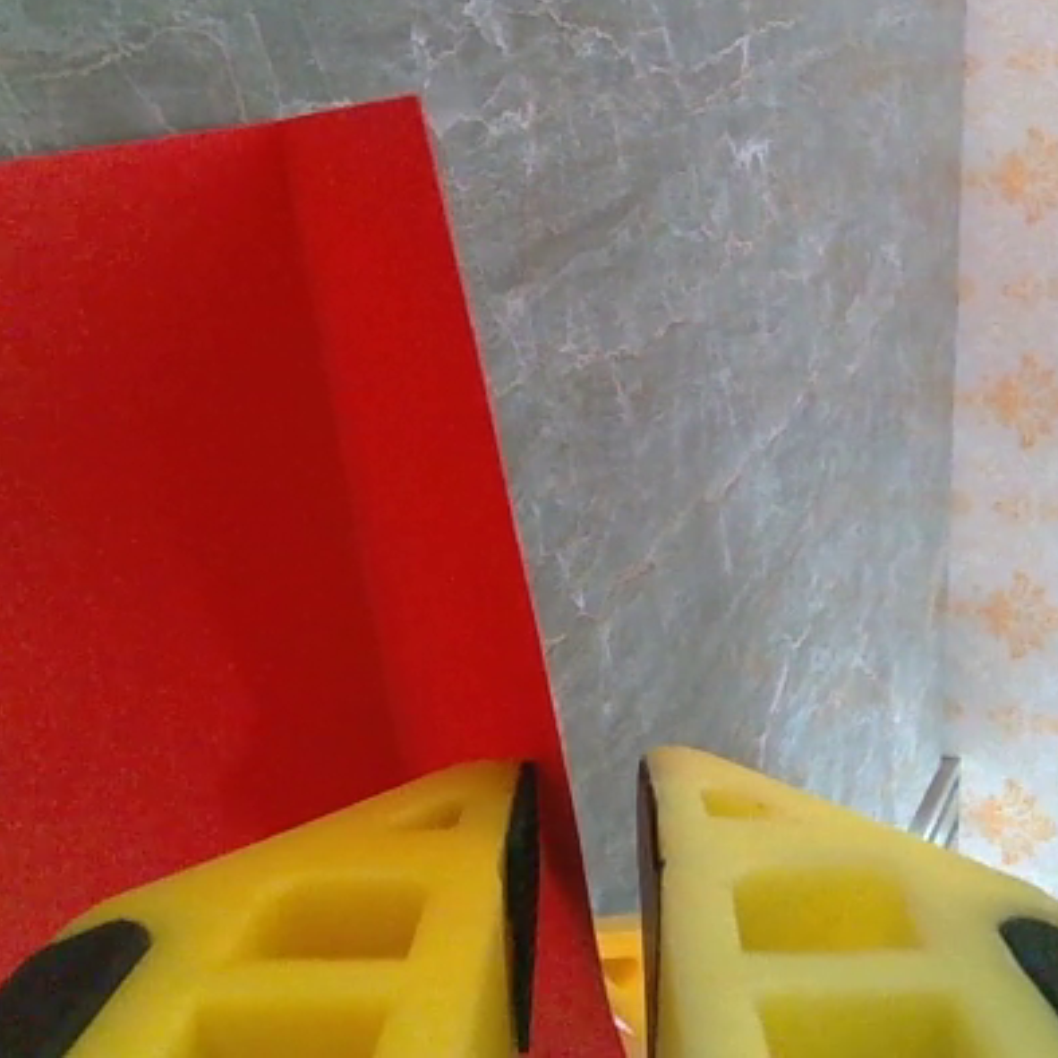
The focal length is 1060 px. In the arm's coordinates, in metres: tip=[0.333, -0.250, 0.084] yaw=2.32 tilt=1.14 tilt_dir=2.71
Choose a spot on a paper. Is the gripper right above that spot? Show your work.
Paper: pixel (84, 522)
Where the gripper would land: (132, 703)
Error right in the image ~ -0.004 m
Error up in the image ~ 0.021 m
Image right, in the arm's axes = (cos(yaw), sin(yaw)) = (cos(2.32), sin(2.32)) = (-0.681, 0.732)
Image up, in the arm's axes = (-sin(yaw), cos(yaw)) = (-0.732, -0.681)
Move = error right * image right + error up * image up = -0.004 * (-0.681, 0.732) + 0.021 * (-0.732, -0.681) = (-0.013, -0.017) m
Target = tip + move = (0.333, -0.250) + (-0.013, -0.017) = (0.320, -0.267) m
Distance to move = sqrt((-0.013)**2 + (-0.017)**2) = 0.021 m
Lined up (within 0.02 m)? 0.021 >= 0.02, so no
